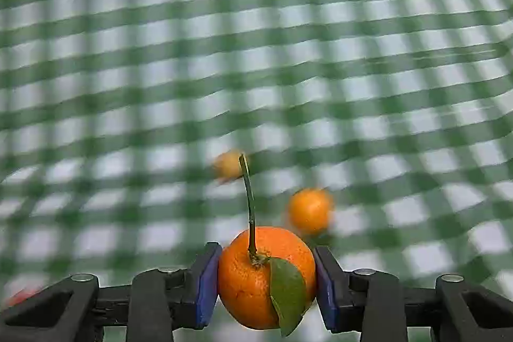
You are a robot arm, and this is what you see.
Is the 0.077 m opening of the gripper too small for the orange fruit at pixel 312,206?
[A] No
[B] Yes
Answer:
A
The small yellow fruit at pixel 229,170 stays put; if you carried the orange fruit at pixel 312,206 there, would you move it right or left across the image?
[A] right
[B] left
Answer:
B
